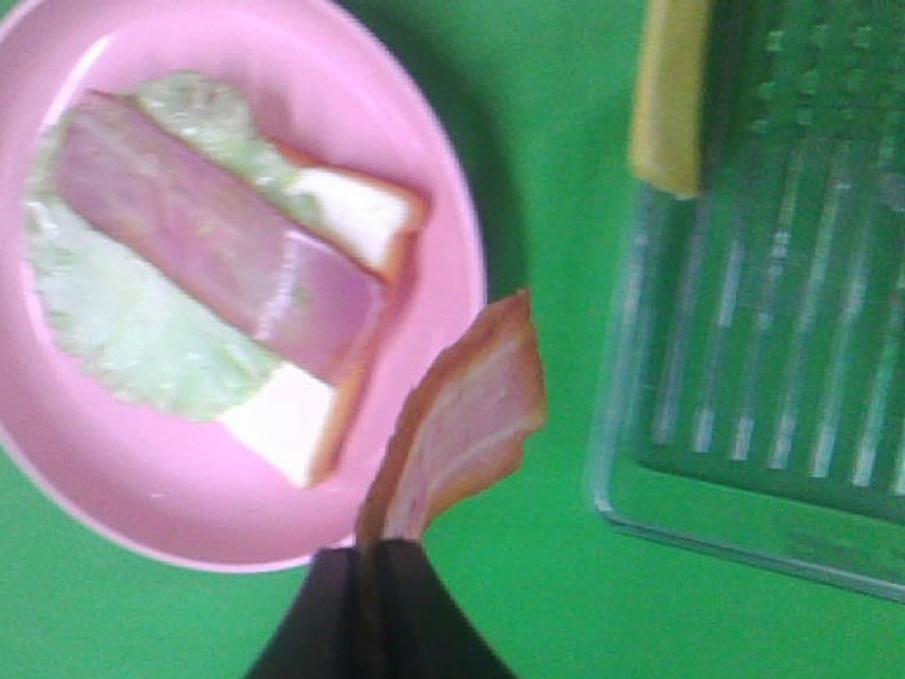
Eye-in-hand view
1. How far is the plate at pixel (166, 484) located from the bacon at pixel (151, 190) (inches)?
4.4 in
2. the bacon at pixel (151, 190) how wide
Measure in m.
0.041 m
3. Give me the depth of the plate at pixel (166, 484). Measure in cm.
33.2 cm
